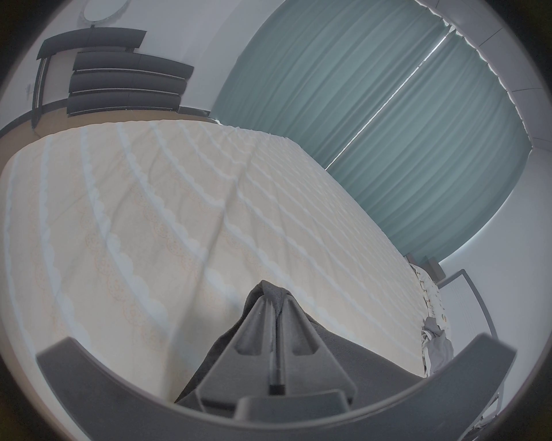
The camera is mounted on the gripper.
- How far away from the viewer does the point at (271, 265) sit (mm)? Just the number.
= 222
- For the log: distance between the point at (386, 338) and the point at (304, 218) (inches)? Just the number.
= 15.2
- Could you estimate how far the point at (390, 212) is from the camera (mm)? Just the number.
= 1249
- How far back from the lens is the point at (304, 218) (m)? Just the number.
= 0.377
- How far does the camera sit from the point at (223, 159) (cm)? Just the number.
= 34.1
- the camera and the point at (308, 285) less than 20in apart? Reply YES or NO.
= YES
